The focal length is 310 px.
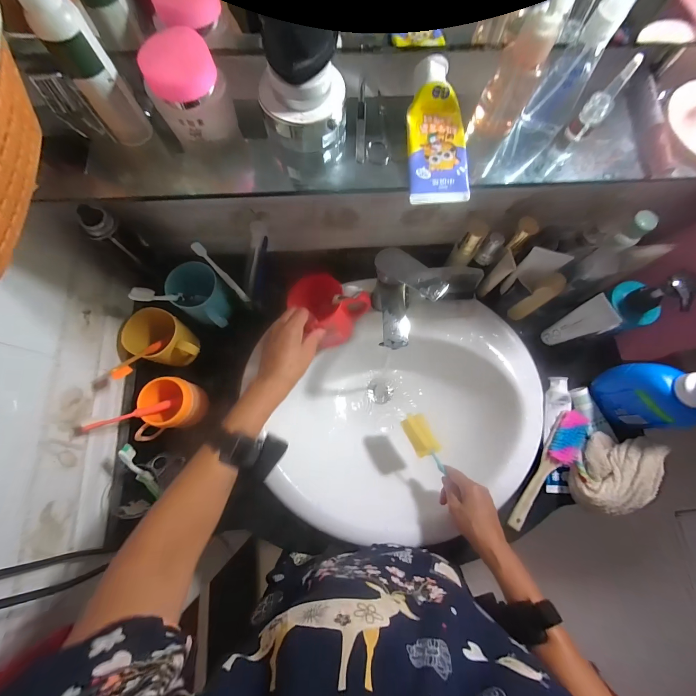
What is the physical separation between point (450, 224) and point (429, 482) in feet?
1.550

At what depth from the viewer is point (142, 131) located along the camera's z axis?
26.6 cm

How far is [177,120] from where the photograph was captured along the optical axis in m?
0.244

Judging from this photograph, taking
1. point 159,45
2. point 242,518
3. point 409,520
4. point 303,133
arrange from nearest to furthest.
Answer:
point 159,45 < point 303,133 < point 409,520 < point 242,518

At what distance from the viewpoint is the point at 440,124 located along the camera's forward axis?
276 mm

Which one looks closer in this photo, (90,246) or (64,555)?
(64,555)

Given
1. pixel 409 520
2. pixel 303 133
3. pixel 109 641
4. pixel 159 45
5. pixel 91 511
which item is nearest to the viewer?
pixel 109 641

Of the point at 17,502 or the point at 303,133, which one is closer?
the point at 303,133

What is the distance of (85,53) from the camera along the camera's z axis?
0.209 metres

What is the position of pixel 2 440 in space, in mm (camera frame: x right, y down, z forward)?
(-361, 97, 320)

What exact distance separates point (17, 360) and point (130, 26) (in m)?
0.350

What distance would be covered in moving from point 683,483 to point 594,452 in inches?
48.94

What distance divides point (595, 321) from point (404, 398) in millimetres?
372

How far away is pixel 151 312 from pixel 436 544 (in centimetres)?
59.7

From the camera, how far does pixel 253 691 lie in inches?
7.22

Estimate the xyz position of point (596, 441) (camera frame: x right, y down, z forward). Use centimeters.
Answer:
(41.8, 15.8, 51.5)

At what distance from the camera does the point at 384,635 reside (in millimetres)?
214

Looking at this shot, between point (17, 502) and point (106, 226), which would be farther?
point (106, 226)

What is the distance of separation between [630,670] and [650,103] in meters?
2.218

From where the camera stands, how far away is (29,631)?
0.335m

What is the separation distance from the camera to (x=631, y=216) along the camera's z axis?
476 millimetres

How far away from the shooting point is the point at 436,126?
275mm

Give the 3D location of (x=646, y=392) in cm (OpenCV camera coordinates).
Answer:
(45.1, 6.8, 46.2)
